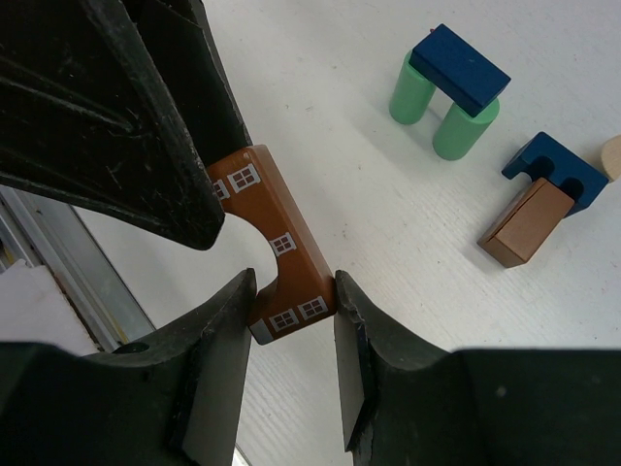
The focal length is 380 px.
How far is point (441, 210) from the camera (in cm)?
29.8
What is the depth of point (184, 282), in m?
0.29
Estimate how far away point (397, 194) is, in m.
0.30
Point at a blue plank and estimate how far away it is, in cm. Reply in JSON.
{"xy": [467, 77], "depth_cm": 24.0}
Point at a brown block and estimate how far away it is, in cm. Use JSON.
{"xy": [527, 222], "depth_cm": 26.4}
